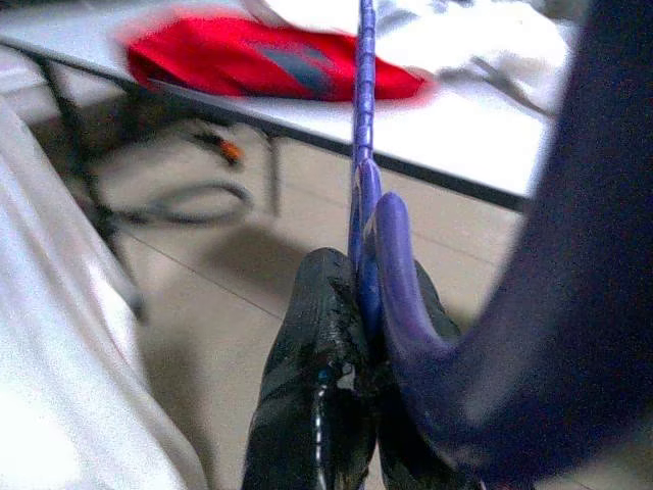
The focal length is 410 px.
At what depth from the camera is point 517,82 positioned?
1.527ft

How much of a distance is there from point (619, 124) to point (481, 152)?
319 mm

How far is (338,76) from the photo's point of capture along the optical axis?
0.41 metres

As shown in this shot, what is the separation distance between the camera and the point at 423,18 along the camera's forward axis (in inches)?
19.40

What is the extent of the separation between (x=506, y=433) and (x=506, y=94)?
1.594ft

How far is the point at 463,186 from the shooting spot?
333 millimetres

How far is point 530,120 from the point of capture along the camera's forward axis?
41.2 centimetres

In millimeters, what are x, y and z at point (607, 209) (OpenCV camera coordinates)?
(35, -4, 51)

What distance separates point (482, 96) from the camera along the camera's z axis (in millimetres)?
456

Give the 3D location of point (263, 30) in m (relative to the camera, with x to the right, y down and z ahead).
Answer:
(-0.065, -0.217, 0.431)

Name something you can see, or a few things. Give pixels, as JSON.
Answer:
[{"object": "hanger", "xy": [363, 193]}]

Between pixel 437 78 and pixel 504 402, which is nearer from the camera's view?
pixel 504 402

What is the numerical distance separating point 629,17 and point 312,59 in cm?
40.0

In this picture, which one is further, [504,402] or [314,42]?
[314,42]

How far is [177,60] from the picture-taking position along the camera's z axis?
0.43 metres

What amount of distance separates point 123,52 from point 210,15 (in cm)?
9.9

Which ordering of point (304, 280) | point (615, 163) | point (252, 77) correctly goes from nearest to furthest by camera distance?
point (615, 163)
point (304, 280)
point (252, 77)

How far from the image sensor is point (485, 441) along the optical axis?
60 mm
